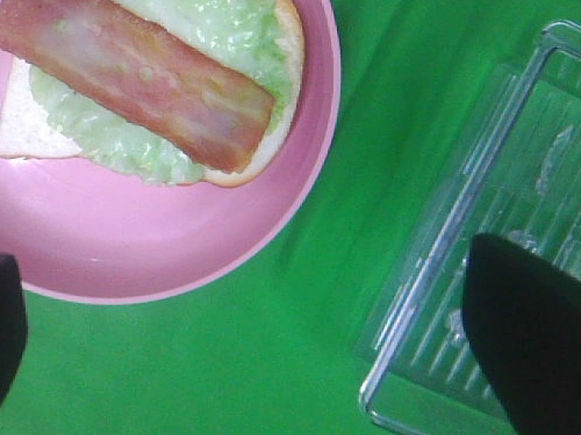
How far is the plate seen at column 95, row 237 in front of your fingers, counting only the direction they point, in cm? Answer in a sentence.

To be level with the plate seen at column 95, row 237, the gripper must still advance 15 cm.

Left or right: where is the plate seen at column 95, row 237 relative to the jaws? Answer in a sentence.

To line up with the plate seen at column 95, row 237, the gripper must shift left.

